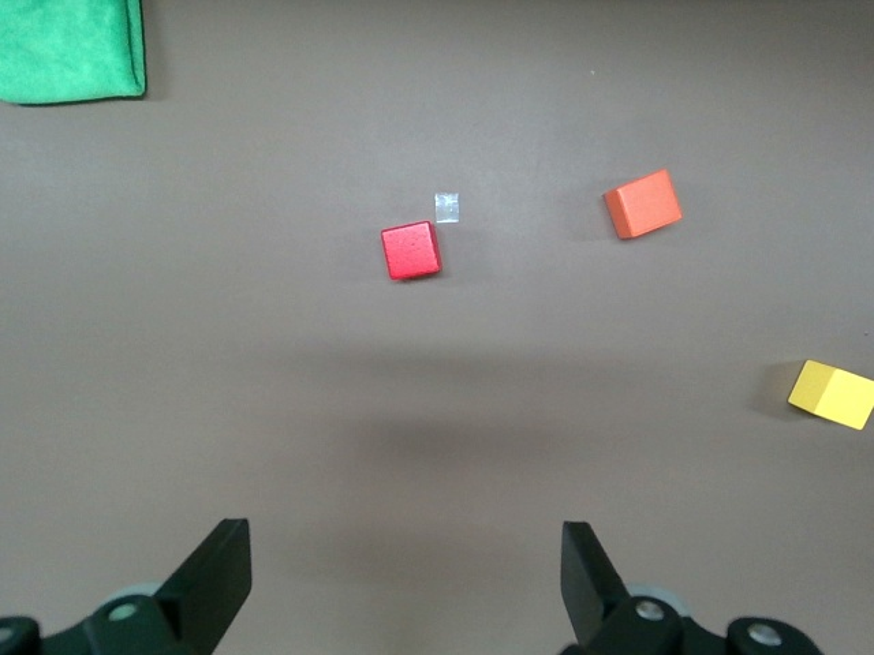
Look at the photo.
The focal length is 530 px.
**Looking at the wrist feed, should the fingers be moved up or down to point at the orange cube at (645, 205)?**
up

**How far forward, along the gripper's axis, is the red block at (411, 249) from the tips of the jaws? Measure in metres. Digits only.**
0.366

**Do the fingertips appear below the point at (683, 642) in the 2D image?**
no

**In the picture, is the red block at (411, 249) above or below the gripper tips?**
above

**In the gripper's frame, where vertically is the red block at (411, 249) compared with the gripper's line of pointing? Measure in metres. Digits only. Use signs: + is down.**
-0.113

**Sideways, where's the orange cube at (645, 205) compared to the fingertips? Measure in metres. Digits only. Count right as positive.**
0.199

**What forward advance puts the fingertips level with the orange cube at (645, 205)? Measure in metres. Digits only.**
0.341

